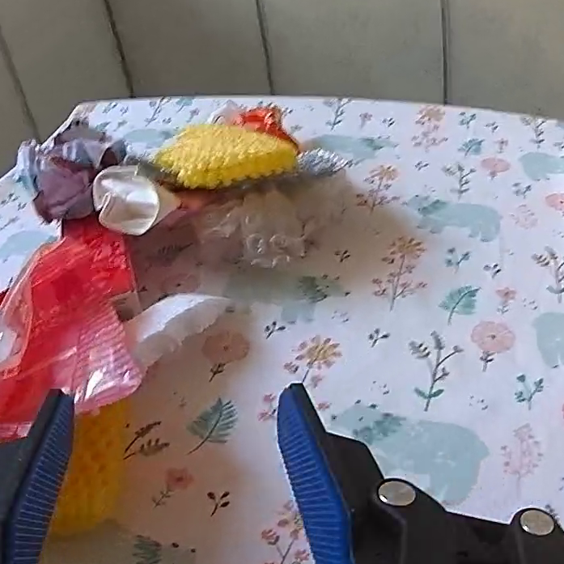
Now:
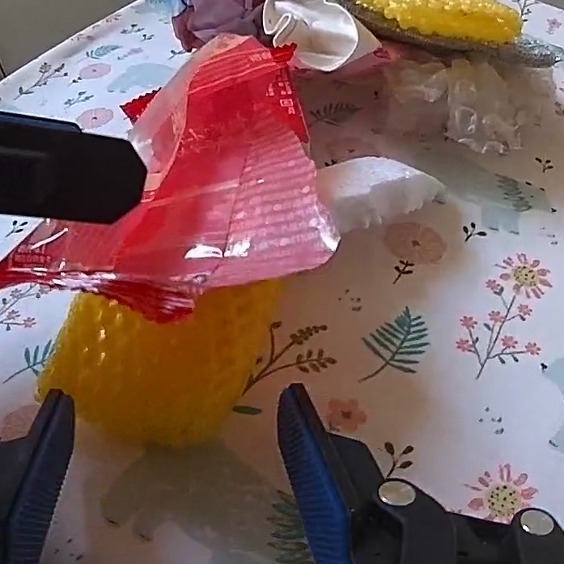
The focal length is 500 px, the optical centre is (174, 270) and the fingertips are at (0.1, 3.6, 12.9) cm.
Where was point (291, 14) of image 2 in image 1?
[112, 191]
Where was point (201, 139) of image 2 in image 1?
[48, 319]
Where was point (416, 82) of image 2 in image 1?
[214, 223]
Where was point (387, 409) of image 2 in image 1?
[207, 470]
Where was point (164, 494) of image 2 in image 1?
[63, 549]
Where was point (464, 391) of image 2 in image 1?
[266, 448]
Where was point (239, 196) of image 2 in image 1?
[78, 358]
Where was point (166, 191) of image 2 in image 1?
[27, 364]
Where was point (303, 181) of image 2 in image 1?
[118, 339]
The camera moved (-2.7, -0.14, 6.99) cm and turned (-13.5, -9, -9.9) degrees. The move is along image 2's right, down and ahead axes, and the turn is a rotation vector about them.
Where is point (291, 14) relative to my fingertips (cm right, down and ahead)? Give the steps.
Same point in image 1: (112, 191)
Lens distortion: too large to triangulate
Depth ≈ 18.1 cm
Right of the camera ≈ 4.8 cm
Down from the camera ≈ -10.5 cm
From the fingertips = (right, down, depth) − fingertips = (4.8, -10.5, 18.1) − (0.1, 3.6, 12.9) = (4.7, -14.1, 5.2) cm
Between the fingers? no
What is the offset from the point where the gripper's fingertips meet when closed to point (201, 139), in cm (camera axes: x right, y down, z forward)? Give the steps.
Same point in image 1: (48, 319)
Lens distortion: too large to triangulate
Depth ≈ 14.1 cm
Right of the camera = (x − centre x) × depth ÷ focal length = (201 − 174) × 14.1 ÷ 500 = 0.8 cm
Down from the camera = (y − centre y) × depth ÷ focal length = (139 − 270) × 14.1 ÷ 500 = -3.7 cm
From the fingertips = (right, down, depth) − fingertips = (0.8, -3.7, 14.1) − (0.1, 3.6, 12.9) = (0.7, -7.3, 1.2) cm
Between the fingers? no
